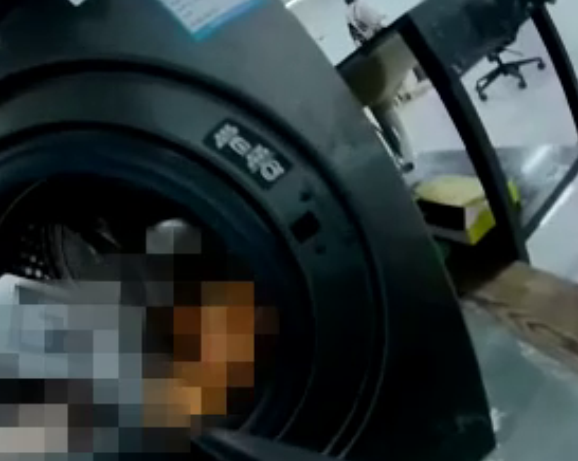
Prompt: Give the depth of pixel <236, 161> relative to the camera. In centimetres, please. Leave out the unit.
Response: 21.6

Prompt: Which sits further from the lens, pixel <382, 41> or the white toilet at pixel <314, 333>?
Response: not in view

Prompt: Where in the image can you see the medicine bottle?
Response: medicine bottle not found

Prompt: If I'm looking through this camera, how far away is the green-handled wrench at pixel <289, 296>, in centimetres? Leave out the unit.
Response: not visible

Prompt: need distance pixel <479, 320> to pixel <257, 136>
In centimetres, please. Leave out the unit.
Response: 63.8

